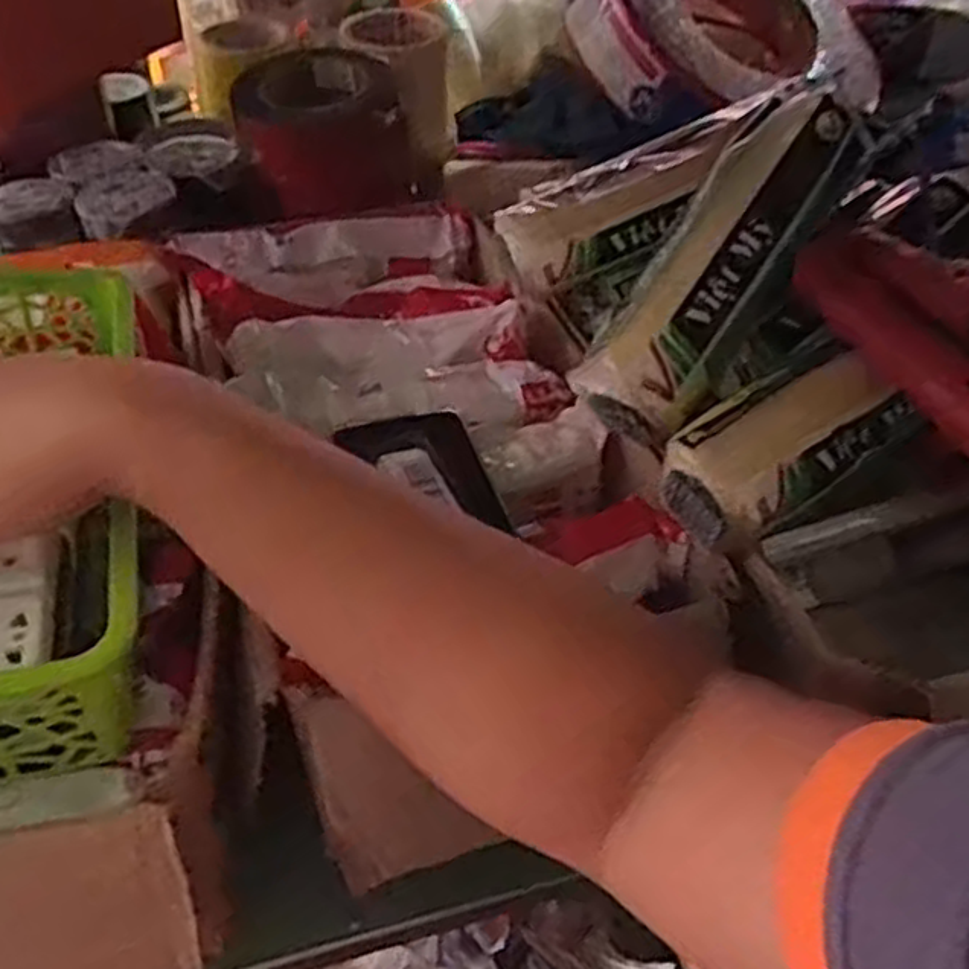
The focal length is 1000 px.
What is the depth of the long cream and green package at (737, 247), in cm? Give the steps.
Edges: (833, 94), (609, 423)
True size ≈ 21.3 cm
Apparent size = √((833 − 609)² + (423 − 94)²) = 398 px
Distance from the camera = focal length × true size ÷ apparent size = 1000 × 21.3 ÷ 398 = 53.5 cm
